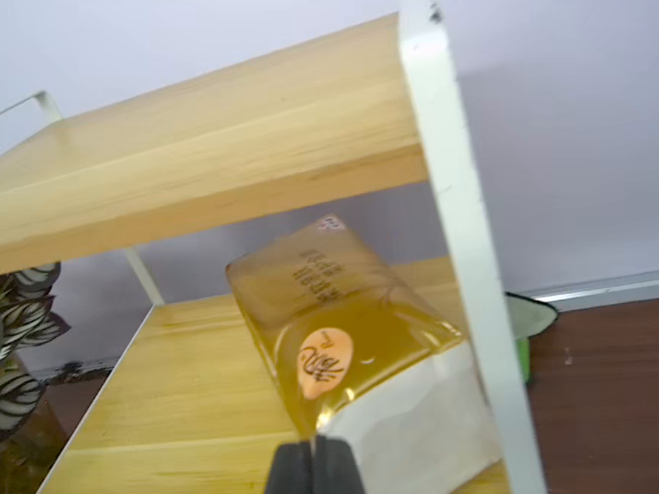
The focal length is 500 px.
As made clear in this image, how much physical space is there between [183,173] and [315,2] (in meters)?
0.322

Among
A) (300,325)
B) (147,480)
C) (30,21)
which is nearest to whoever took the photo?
(300,325)

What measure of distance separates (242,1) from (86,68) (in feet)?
0.607

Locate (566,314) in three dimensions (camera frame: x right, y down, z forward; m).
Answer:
(0.243, 0.062, 0.545)

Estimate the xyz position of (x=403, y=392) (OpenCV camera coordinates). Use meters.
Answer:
(0.028, 0.052, 0.206)

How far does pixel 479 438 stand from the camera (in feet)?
0.745

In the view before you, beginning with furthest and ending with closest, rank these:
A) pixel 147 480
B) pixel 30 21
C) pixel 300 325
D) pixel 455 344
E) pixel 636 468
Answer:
pixel 30 21
pixel 636 468
pixel 147 480
pixel 300 325
pixel 455 344

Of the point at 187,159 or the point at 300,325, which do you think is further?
the point at 300,325

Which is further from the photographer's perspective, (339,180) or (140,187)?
(140,187)

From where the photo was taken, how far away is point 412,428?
0.212 m

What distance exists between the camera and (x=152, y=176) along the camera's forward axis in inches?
7.26

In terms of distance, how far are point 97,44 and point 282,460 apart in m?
0.501

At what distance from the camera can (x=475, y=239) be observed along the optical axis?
14.3cm

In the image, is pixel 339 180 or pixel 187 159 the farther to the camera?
pixel 187 159

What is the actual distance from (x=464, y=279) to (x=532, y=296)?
45.8 centimetres

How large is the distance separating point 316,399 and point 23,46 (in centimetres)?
48.9

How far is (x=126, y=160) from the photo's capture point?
8.43 inches

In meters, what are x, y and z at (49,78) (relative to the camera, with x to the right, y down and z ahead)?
(-0.302, -0.169, 0.498)

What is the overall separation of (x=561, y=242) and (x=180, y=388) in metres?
0.410

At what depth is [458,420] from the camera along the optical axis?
8.65 inches

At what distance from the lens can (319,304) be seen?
260mm

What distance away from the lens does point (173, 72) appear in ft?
1.579

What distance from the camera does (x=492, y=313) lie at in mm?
155
